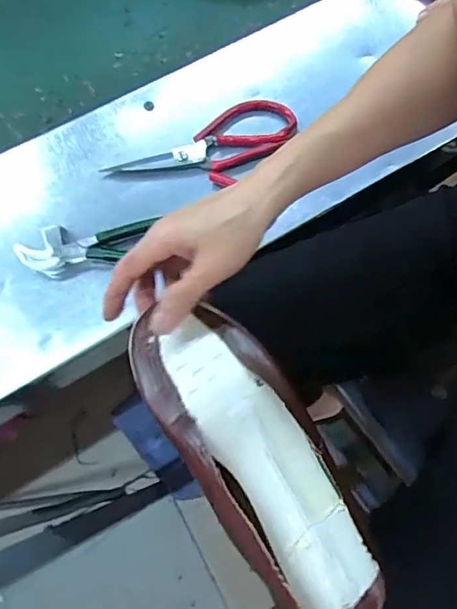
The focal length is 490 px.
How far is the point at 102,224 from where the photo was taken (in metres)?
0.510

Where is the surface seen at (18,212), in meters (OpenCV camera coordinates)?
(-0.201, -0.098, 0.528)

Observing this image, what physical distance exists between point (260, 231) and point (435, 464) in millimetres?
305

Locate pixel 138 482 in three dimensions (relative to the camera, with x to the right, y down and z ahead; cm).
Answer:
(-18.5, 39.6, 122.3)

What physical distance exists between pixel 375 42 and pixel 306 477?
0.473 meters

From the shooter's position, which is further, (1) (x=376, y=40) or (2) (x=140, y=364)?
(1) (x=376, y=40)

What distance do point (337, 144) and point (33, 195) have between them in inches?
13.20

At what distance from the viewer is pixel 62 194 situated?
0.531 metres

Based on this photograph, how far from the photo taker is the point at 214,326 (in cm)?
36.5

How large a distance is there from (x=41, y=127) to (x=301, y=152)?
36.6 cm

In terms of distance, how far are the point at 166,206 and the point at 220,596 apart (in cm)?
98.6

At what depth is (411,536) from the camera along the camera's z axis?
44.5 cm

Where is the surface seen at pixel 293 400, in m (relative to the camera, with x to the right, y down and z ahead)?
(0.047, 0.061, 0.328)

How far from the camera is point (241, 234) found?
1.114ft

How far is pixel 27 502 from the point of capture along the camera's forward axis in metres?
1.139

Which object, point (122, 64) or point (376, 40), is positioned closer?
point (376, 40)

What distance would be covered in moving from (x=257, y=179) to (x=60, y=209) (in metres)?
0.264

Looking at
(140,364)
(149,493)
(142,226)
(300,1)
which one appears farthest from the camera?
(149,493)

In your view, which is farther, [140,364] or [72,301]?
[72,301]

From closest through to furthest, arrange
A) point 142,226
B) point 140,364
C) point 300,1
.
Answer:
point 140,364 < point 142,226 < point 300,1

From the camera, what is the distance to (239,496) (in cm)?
31.9

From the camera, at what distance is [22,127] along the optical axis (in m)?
0.590

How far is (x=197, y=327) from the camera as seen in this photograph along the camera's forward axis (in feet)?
1.197
